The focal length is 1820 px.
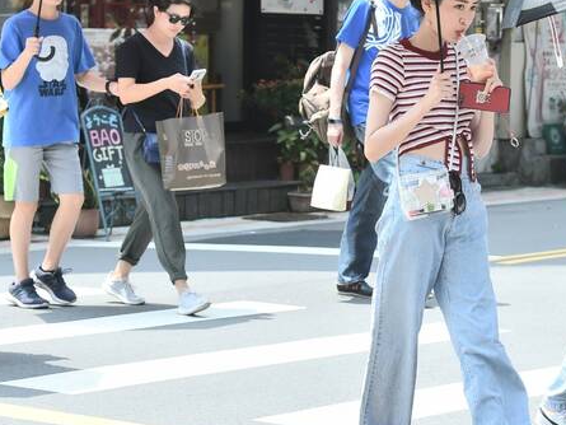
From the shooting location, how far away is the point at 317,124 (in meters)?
10.9

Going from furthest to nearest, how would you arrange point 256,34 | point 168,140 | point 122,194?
1. point 256,34
2. point 122,194
3. point 168,140

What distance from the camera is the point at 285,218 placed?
52.4 ft

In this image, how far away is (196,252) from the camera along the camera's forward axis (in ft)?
43.7

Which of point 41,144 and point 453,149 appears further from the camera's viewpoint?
point 41,144

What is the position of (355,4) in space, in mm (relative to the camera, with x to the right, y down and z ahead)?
(408, -1172, 10231)

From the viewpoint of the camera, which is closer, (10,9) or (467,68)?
(467,68)

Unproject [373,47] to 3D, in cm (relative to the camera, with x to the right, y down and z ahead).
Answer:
(51, -93, 1021)

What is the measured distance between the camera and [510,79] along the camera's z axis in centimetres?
1971

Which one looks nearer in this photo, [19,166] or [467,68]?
[467,68]

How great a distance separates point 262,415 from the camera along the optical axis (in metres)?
7.65

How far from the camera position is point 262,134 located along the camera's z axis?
17638 mm

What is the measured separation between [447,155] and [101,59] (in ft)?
32.8

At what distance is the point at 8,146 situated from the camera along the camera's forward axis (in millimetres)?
10370

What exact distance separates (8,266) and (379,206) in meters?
2.95

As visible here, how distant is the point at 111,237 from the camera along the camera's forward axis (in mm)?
14263

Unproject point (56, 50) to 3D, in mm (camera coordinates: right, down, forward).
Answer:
(-1281, -918, 10294)

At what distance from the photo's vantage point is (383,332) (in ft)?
21.1

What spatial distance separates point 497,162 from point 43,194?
6480 millimetres

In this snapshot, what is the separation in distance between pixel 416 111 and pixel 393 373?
3.08ft

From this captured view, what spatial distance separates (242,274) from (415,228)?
5.85 m

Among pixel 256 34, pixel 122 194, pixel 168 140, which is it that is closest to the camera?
pixel 168 140

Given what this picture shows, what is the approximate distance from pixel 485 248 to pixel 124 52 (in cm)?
410
